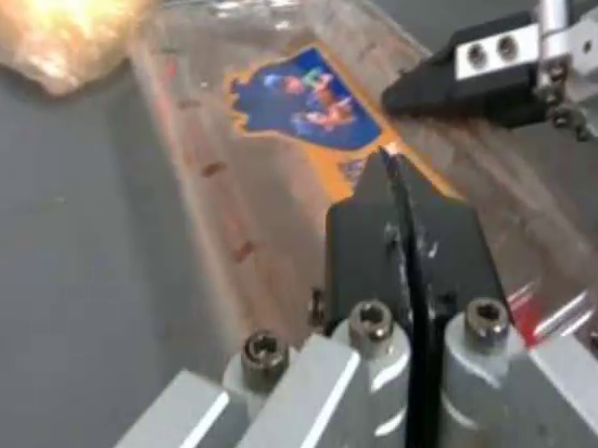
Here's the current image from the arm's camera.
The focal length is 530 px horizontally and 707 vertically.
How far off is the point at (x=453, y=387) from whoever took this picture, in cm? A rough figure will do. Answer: Roughly 9 centimetres from the viewpoint.
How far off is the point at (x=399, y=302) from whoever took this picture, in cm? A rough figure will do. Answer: Roughly 10 centimetres from the viewpoint.
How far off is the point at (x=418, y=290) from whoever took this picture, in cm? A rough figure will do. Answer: Roughly 11 centimetres from the viewpoint.
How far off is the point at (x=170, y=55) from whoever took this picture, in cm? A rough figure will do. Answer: Roughly 27 centimetres from the viewpoint.
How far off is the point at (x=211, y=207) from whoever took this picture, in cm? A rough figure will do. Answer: Roughly 22 centimetres from the viewpoint.
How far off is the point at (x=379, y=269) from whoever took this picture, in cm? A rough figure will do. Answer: Roughly 11 centimetres from the viewpoint.
